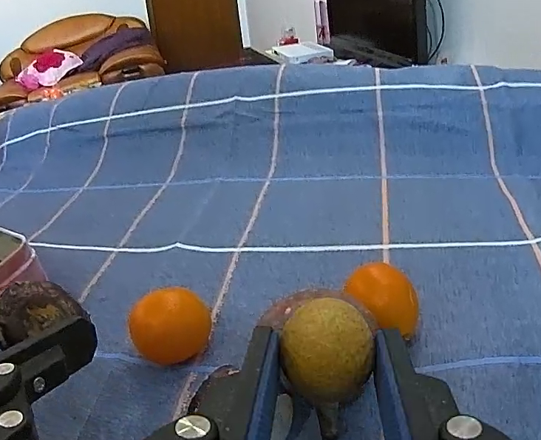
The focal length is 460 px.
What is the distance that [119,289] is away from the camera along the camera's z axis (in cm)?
26.2

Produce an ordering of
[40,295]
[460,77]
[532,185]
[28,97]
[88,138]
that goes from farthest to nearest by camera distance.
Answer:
[28,97], [88,138], [460,77], [532,185], [40,295]

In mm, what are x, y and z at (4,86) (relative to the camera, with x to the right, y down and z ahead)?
(-2167, -1049, 3086)

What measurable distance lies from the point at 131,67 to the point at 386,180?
3188mm

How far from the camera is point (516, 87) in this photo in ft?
1.090

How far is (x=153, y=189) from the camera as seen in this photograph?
0.369 metres

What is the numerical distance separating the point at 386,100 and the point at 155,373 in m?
0.279

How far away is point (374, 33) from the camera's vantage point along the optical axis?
1.713m

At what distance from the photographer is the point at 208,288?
25.2 centimetres

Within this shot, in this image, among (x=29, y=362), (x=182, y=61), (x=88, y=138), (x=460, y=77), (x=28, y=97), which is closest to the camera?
(x=29, y=362)

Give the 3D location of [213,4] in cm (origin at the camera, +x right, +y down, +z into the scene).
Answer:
(-59.5, -206.6, 402.4)

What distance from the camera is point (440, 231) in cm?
26.3

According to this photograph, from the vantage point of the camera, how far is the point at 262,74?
410mm

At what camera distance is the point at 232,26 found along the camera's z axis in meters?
4.184

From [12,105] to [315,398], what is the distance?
11.516 feet

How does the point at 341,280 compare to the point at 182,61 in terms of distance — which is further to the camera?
the point at 182,61

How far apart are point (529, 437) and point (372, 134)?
271 mm

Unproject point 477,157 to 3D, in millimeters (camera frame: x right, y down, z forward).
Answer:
(164, -51, 333)

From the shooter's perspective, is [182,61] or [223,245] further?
[182,61]

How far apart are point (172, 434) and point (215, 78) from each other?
39.0 cm

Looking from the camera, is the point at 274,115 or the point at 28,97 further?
the point at 28,97

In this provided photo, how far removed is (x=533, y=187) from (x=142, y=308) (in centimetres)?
27.3

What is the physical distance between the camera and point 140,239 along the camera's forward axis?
306 millimetres
